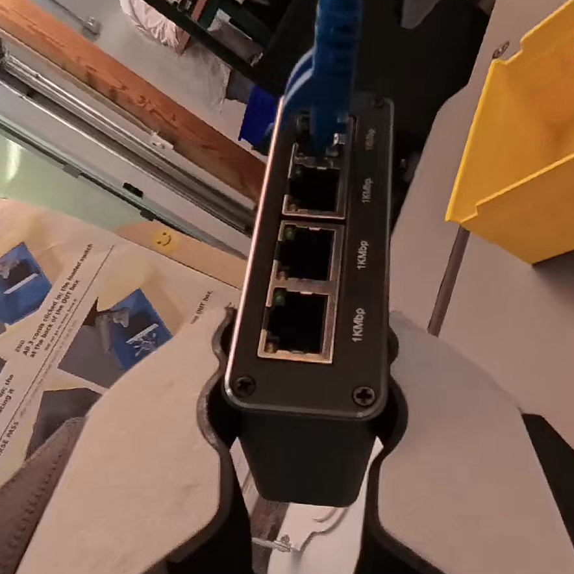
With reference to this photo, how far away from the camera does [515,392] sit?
428mm

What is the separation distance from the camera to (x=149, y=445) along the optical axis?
85 millimetres

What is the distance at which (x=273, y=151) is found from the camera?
0.386 feet

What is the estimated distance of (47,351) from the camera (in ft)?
1.543

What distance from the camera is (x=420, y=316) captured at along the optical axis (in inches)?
24.29

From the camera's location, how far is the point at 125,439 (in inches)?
3.40

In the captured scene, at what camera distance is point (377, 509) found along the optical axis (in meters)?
0.071
